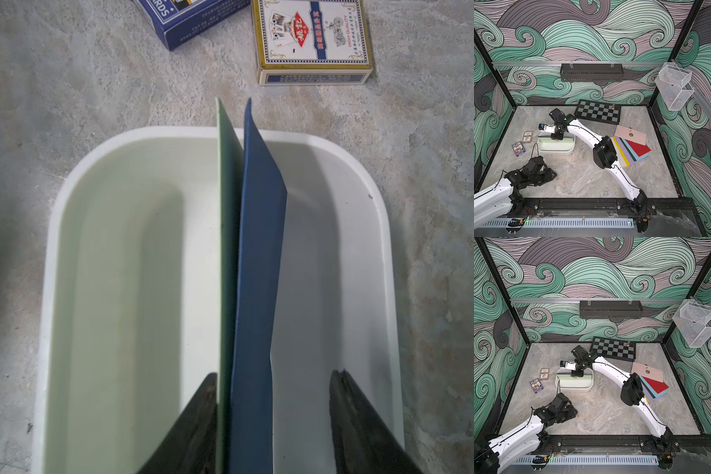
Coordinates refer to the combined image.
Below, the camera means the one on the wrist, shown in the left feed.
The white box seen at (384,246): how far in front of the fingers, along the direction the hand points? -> 6.6 centimeters
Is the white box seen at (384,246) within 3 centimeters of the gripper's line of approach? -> no
